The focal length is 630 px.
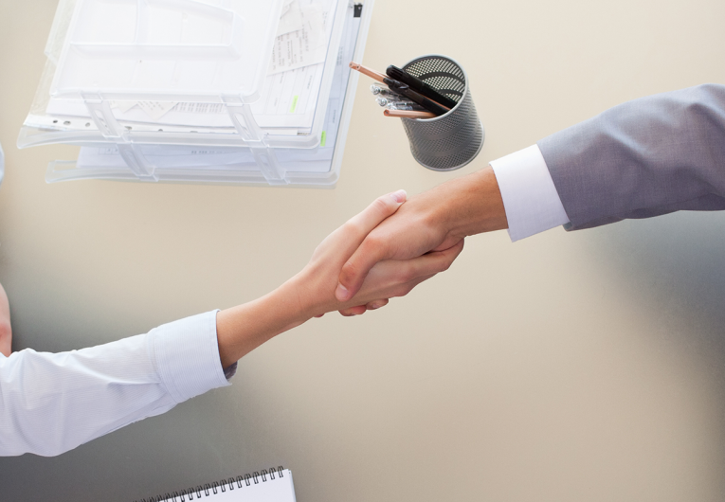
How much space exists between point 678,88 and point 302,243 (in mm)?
584

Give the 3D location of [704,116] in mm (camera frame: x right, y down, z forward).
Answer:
(384, -151, 704)

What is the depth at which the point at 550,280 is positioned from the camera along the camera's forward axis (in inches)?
33.0

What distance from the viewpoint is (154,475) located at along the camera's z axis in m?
0.85

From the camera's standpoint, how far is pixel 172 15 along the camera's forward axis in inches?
36.8

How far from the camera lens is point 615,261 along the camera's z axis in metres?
0.83

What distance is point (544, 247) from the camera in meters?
0.86

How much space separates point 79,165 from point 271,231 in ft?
1.17

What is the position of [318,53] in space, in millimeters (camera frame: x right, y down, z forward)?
(-65, -296, 938)

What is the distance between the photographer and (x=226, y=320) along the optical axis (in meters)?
0.85

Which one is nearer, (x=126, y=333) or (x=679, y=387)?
(x=679, y=387)

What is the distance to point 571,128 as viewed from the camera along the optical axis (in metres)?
0.76

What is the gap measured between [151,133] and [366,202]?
1.11 ft

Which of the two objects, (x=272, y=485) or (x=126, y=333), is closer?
(x=272, y=485)

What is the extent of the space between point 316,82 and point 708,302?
0.61 m

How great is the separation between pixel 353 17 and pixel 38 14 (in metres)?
0.65

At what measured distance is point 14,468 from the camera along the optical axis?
35.4 inches

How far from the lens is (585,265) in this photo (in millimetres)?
838

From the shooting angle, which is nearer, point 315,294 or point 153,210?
point 315,294

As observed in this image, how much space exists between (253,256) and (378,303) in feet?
0.71

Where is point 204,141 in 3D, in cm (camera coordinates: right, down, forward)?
(-24, -16, 93)
